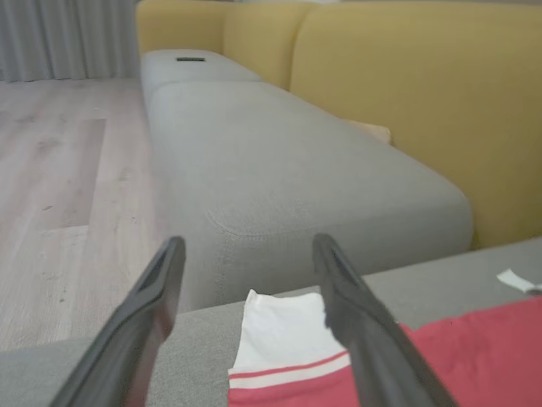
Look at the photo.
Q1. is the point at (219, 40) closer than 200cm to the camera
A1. no

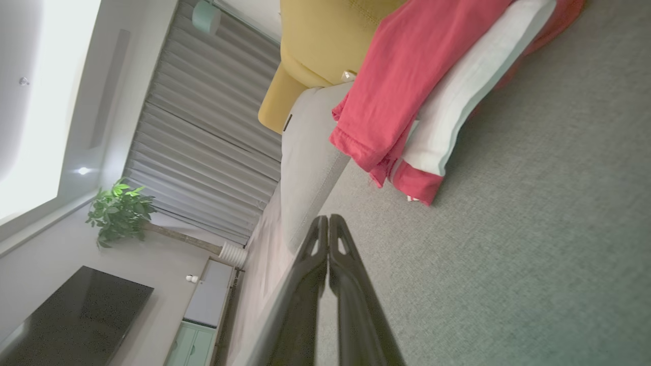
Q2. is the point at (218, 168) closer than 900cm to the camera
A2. yes

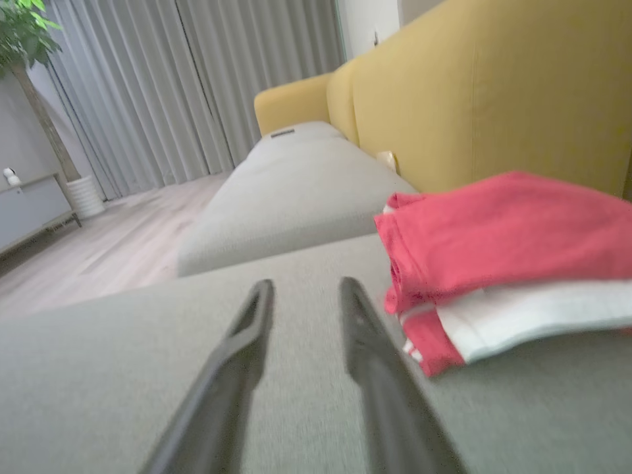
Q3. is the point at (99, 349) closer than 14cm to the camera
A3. no

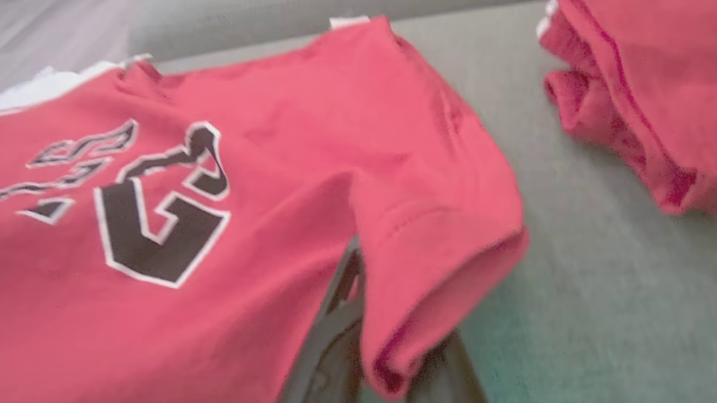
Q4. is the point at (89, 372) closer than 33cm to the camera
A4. yes

